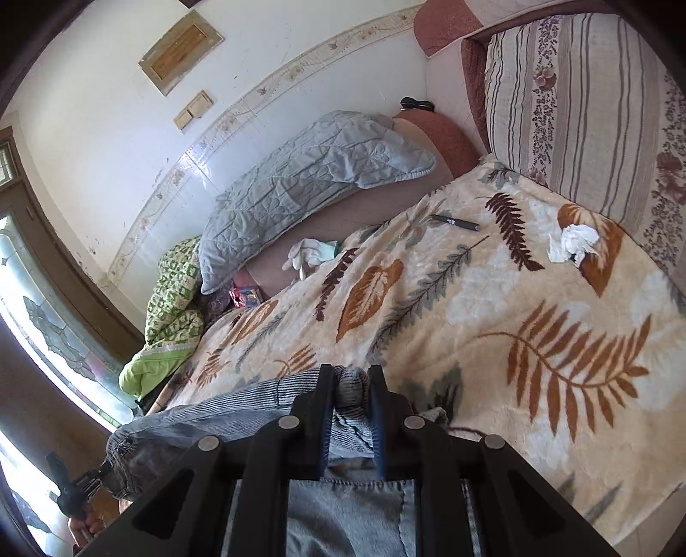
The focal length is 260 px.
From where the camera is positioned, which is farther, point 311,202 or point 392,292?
point 311,202

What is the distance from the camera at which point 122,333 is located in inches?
41.00

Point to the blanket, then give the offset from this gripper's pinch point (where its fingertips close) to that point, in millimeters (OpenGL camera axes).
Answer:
[493,309], offset (167, 29, -141)

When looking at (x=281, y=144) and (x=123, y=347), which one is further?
(x=123, y=347)

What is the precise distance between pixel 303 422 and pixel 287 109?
3.216 feet

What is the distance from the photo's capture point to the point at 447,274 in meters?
0.364

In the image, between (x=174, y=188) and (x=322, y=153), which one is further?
(x=174, y=188)

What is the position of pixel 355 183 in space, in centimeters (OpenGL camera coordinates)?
(1.8, 27.1, -55.4)

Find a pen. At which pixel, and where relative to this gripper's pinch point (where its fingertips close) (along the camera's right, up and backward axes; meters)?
(455, 223), offset (0.190, 0.177, -0.297)

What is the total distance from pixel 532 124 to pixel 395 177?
326 mm

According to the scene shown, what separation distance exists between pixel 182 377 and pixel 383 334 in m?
0.719

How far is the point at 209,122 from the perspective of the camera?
712 mm

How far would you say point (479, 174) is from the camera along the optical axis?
515 mm

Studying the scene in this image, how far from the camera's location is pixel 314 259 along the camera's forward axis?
2.254 ft

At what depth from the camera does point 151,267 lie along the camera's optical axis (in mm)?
1035

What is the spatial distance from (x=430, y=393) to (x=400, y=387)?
33 millimetres

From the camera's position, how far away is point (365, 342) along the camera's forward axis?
1.197ft

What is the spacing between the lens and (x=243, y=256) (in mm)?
648

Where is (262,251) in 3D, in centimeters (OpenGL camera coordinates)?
(-23.7, 14.1, -69.8)
